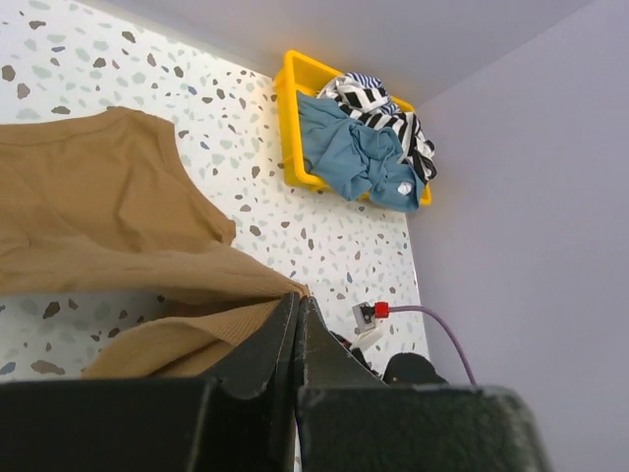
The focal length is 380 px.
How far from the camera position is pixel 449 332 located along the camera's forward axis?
2.693ft

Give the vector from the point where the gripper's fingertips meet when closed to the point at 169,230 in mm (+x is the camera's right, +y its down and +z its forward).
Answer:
(-186, -35, 342)

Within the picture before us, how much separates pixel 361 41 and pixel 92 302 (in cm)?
60.5

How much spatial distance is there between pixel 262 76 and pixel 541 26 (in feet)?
1.739

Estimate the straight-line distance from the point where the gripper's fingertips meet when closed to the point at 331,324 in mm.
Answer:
531

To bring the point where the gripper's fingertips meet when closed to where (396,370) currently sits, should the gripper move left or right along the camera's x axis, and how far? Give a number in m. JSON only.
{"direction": "right", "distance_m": 0.091}

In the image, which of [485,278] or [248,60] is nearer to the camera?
[248,60]

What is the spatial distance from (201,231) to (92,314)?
164 mm

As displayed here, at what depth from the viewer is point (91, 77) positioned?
498 mm

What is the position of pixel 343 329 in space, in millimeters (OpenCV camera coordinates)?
(40, 160, 678)

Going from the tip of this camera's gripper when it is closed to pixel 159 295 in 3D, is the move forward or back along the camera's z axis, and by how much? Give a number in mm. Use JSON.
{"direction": "forward", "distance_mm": 333}

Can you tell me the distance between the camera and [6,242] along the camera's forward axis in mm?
382

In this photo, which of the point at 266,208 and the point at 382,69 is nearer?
the point at 266,208

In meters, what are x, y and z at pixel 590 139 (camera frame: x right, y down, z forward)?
(0.471, -0.175, 0.663)

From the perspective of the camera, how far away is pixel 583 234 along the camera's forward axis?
661mm

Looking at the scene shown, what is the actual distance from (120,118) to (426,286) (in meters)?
0.691

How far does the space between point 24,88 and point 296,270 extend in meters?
0.430

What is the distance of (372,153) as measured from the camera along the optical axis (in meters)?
0.714

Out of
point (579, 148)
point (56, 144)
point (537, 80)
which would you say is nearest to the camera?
point (56, 144)

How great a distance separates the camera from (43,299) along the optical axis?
0.408 metres

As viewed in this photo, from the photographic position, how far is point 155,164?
50.4cm

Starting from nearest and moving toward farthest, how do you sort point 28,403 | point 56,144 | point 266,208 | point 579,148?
point 28,403 < point 56,144 < point 266,208 < point 579,148

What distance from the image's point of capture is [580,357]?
2.135 ft

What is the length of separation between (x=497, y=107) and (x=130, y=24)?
691mm

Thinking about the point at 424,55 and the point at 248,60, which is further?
the point at 424,55

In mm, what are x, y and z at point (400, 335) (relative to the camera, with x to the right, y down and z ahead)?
(161, 195, 773)

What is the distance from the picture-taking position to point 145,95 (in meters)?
0.540
